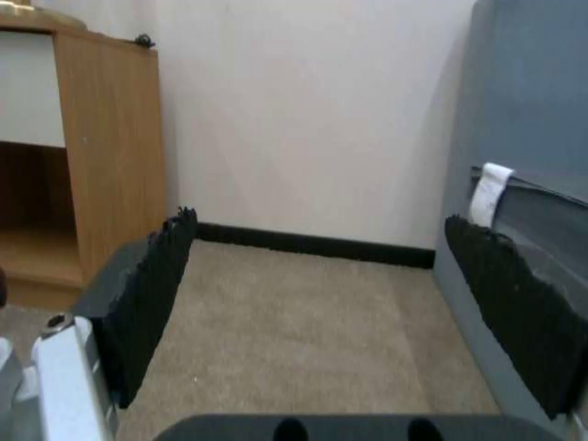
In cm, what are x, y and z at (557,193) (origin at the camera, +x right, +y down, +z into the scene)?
(34.7, -2.8, 39.2)

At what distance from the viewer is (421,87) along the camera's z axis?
32.50 inches

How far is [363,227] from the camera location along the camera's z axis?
0.921m

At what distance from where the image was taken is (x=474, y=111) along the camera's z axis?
2.293 feet

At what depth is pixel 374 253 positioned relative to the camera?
36.50 inches

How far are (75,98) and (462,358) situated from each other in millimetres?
855

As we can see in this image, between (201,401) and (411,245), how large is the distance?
68.8 cm

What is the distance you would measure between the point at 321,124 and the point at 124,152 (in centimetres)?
52.1

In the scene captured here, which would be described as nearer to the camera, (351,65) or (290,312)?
(290,312)

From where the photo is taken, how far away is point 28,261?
0.669 metres

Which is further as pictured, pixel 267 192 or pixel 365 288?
pixel 267 192

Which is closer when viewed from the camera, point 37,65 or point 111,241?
point 37,65

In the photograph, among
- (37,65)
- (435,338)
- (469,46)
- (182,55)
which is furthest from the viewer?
(182,55)

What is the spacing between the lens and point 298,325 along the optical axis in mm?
667

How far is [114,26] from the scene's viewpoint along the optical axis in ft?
2.924

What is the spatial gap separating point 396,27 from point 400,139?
22.7cm

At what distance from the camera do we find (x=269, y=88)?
872 millimetres

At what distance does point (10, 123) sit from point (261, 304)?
0.561 meters

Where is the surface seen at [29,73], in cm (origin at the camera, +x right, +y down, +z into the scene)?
(-47.2, -19.9, 52.8)

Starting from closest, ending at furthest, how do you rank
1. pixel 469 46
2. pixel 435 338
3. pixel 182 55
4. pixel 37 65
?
1. pixel 37 65
2. pixel 435 338
3. pixel 469 46
4. pixel 182 55

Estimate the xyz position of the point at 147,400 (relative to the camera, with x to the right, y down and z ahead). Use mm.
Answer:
(-241, 219, 484)

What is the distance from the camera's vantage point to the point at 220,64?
875 mm

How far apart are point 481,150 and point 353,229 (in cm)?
37.5
